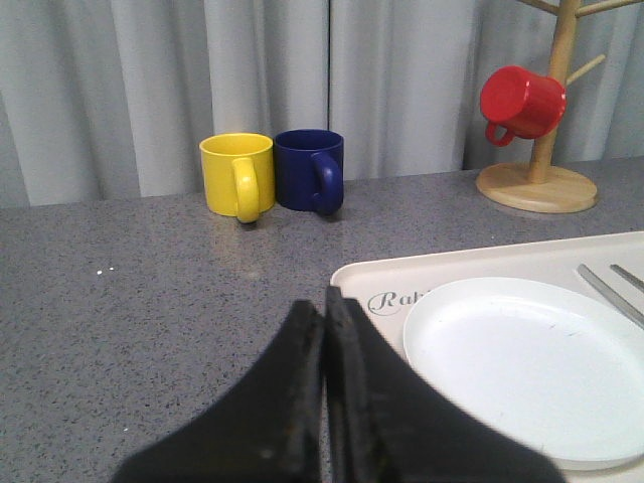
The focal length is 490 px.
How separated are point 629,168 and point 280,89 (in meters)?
0.522

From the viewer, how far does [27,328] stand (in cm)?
41.7

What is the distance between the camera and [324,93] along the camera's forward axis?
64.9 cm

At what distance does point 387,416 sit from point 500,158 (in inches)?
28.90

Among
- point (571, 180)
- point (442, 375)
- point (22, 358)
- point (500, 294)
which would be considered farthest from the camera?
point (571, 180)

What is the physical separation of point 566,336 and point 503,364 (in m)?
0.066

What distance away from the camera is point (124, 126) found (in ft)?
2.100

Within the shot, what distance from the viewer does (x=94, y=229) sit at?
0.577 metres

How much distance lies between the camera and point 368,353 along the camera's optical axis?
0.090 metres

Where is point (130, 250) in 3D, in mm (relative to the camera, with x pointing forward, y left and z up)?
(535, 208, -33)

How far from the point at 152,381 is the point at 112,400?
28mm

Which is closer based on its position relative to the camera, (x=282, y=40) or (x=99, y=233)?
(x=99, y=233)

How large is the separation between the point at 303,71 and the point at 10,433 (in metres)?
0.483

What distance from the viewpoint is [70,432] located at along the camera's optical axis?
1.058 feet

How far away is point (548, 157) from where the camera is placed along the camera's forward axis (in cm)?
63.5

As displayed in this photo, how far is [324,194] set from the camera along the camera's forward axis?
22.45 inches

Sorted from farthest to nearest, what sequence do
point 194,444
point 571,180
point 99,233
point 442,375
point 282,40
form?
1. point 571,180
2. point 282,40
3. point 99,233
4. point 442,375
5. point 194,444

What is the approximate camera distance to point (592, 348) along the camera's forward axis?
0.383 metres

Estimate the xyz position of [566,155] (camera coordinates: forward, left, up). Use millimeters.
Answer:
(763, -373, 98)

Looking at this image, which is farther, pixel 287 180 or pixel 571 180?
pixel 571 180

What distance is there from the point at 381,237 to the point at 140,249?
264 millimetres

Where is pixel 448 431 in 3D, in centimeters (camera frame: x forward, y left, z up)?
(6.5, -1.6, -2.8)

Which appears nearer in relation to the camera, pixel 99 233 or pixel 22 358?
pixel 22 358
